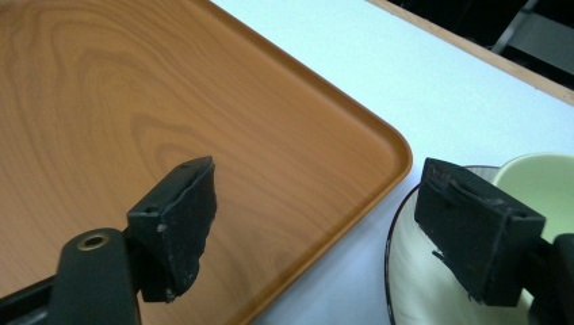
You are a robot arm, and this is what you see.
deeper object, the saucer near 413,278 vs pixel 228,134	Pixel 228,134.
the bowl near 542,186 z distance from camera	14.3cm.
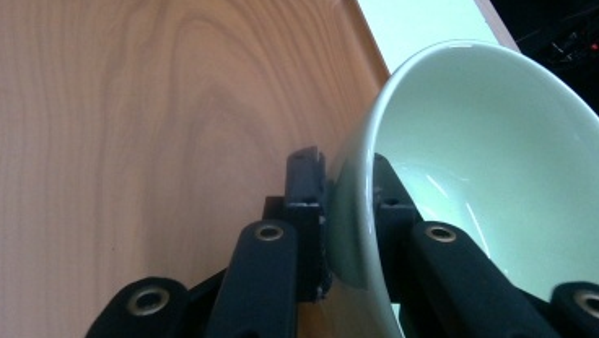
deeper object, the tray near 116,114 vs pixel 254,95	Pixel 254,95.
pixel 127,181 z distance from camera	16.3cm.
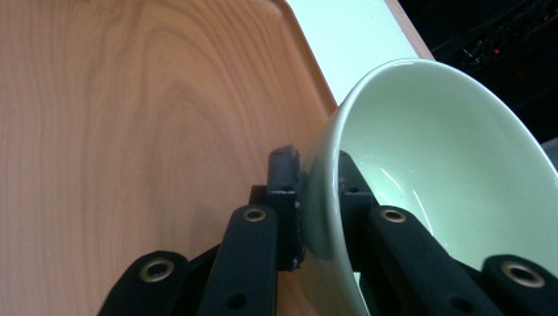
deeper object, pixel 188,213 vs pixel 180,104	Pixel 180,104.
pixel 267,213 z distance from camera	7.2cm.
